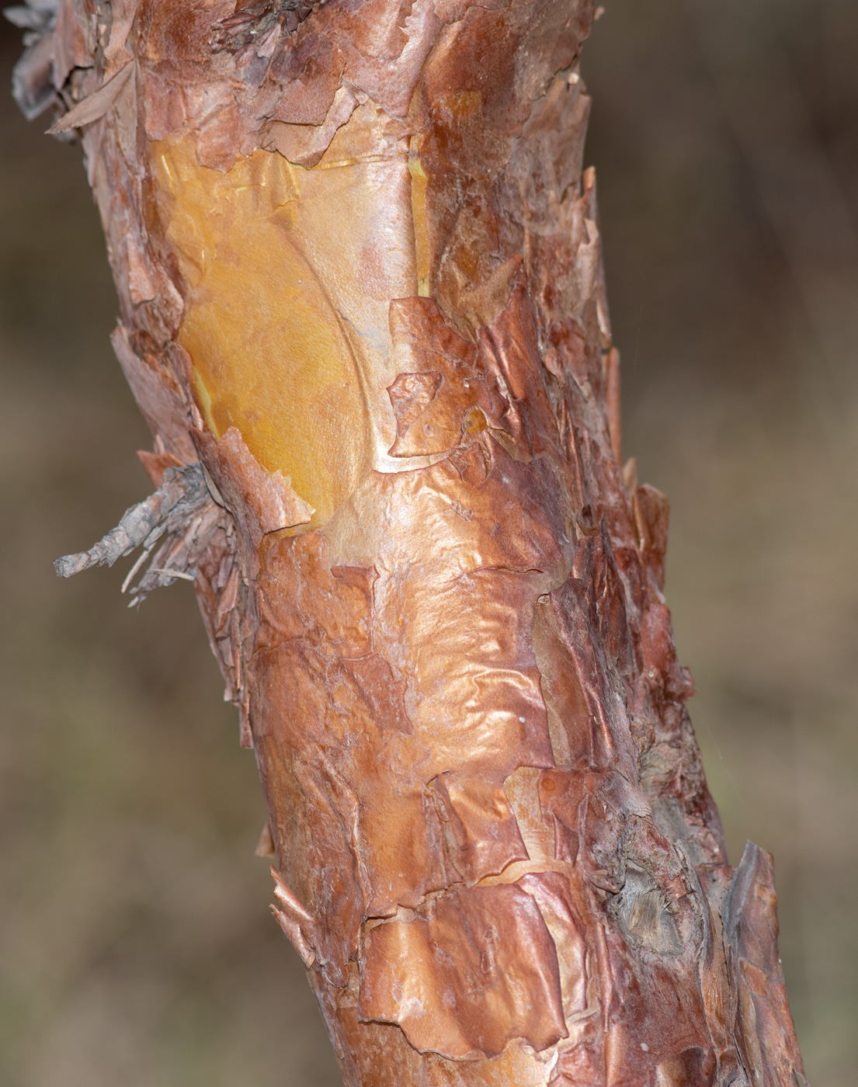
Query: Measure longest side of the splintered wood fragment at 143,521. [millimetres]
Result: approximately 24mm
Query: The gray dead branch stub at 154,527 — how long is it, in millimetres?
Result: approximately 24mm
